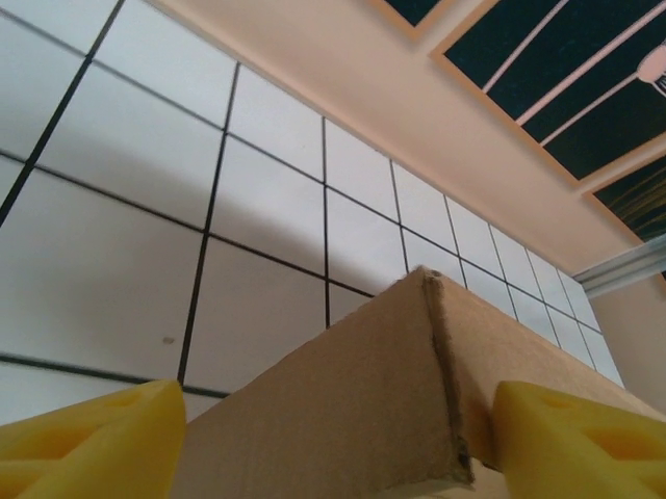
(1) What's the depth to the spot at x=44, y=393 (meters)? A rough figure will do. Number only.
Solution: 0.17
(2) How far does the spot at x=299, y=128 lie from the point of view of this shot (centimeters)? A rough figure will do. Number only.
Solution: 39
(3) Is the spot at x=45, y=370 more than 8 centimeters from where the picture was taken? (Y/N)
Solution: Y
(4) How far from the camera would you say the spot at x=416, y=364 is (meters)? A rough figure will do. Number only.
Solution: 0.10
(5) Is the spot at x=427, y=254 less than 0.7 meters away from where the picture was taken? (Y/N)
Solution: Y
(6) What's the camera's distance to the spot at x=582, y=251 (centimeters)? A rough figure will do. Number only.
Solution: 73
